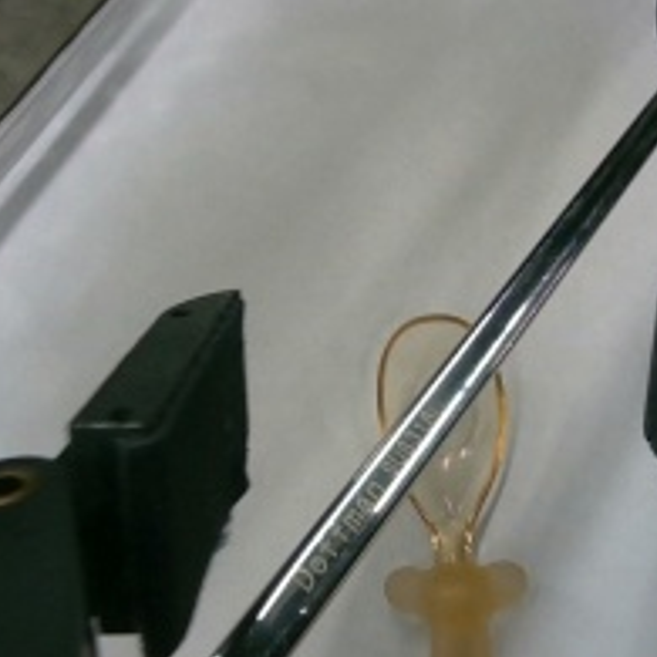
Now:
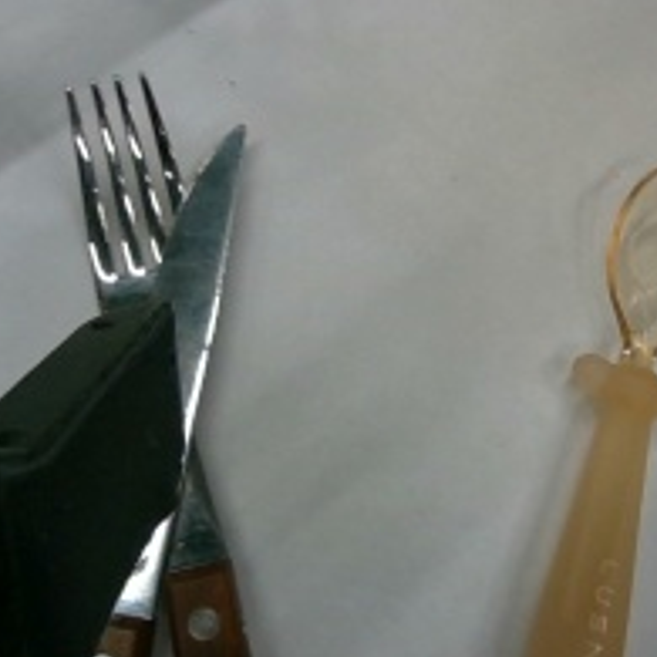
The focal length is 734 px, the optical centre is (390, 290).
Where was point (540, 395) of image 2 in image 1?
[371, 630]
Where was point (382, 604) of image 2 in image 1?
out of view
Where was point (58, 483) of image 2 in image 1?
on the gripper
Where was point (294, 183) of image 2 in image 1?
hidden
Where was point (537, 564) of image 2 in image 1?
out of view
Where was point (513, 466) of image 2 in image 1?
out of view
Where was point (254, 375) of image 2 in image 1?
out of view
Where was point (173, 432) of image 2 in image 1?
on the gripper
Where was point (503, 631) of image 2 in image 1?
out of view
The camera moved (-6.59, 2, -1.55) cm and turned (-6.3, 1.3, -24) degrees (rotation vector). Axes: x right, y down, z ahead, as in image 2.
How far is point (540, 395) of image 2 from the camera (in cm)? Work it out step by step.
In image 1: (371, 630)
Lens distortion: small
With the camera's turn undone = (371, 630) rotated by (6.3, -1.3, 24) degrees = (241, 501)
Parallax in x = 241 − 540 = -299 px
Pixels from centre = 241 − 390 = -149 px
Depth = (focal length × move right − pixels from centre × move ahead) ÷ parallax = (734 × (-6.59) − (-149) × (-1.55)) ÷ (-299) = (-4837.06 − 230.95) ÷ (-299) = -5068.01 ÷ (-299) = 16.9 cm
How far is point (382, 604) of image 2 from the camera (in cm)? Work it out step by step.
In image 1: out of view, so can't triangulate
Depth by eye ≈ 15.0 cm
